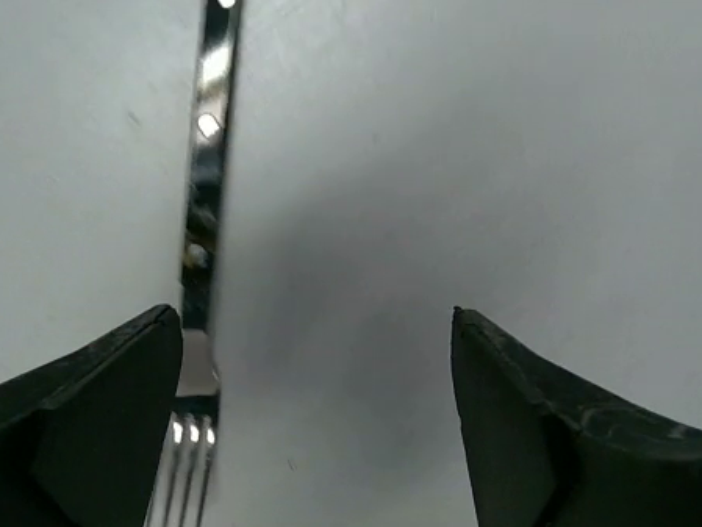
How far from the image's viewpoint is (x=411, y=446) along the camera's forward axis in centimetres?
26.3

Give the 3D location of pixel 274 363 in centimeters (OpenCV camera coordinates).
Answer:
(-3.1, 4.1, 25.0)

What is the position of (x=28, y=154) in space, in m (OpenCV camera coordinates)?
(-0.120, -0.041, 0.224)

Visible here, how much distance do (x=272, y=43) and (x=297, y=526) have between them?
201 mm

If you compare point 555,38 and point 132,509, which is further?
point 555,38

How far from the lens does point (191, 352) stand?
0.247 metres

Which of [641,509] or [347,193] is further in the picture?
[347,193]

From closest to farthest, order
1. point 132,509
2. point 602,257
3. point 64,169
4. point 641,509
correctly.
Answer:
point 641,509
point 132,509
point 64,169
point 602,257

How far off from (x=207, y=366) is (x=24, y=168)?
0.103 m

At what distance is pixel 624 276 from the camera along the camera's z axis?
25.1 centimetres

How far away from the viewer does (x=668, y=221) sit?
0.246 metres

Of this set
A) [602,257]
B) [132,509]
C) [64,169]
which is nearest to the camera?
[132,509]

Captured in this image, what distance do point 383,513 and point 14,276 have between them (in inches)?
7.18

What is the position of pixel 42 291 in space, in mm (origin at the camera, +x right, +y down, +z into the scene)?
(-121, 11, 237)

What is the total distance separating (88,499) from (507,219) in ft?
0.614

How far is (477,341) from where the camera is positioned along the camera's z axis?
0.119 metres

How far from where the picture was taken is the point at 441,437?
0.862 feet

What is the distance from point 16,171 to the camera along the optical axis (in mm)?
225

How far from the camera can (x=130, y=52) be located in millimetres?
218

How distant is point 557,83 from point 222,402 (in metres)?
0.182

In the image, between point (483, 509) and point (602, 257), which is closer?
point (483, 509)

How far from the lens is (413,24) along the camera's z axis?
0.223 meters

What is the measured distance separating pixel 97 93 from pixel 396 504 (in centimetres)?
20.8
